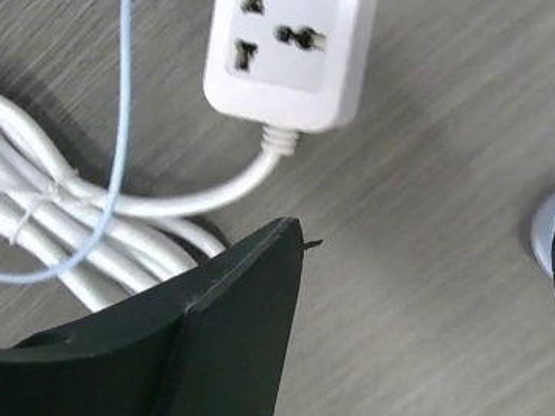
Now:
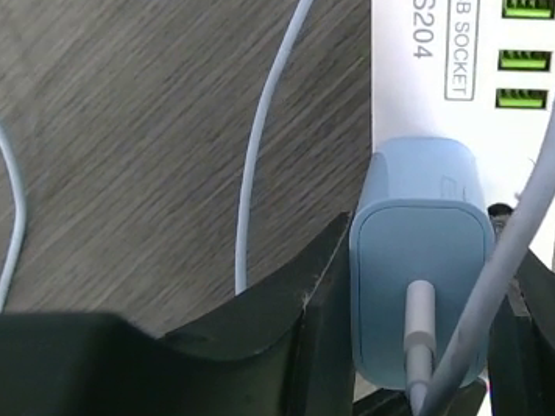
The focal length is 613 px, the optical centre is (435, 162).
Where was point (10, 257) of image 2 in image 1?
out of view
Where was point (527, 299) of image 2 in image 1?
on the gripper
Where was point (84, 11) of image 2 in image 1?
out of view
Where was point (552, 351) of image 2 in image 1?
on the gripper
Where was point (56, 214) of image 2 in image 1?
out of view
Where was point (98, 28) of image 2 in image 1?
out of view
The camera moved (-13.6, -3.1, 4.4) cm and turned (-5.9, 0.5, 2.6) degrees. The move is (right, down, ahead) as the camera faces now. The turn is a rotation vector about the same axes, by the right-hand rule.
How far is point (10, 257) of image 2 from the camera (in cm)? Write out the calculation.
Match in image 1: out of view, so can't triangulate
Estimated depth ≈ 21.4 cm
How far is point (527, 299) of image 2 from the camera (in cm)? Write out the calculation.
Match in image 1: it moves with the camera, so can't triangulate
Estimated depth ≈ 9.5 cm
